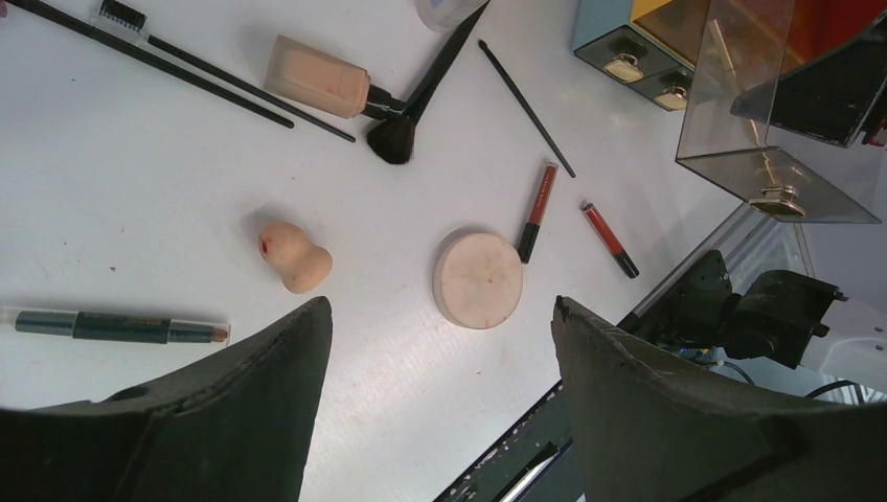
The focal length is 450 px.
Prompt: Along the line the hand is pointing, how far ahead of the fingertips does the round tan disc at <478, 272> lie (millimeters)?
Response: 160 millimeters

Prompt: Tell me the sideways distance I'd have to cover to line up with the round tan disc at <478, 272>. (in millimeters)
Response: 31 millimeters right

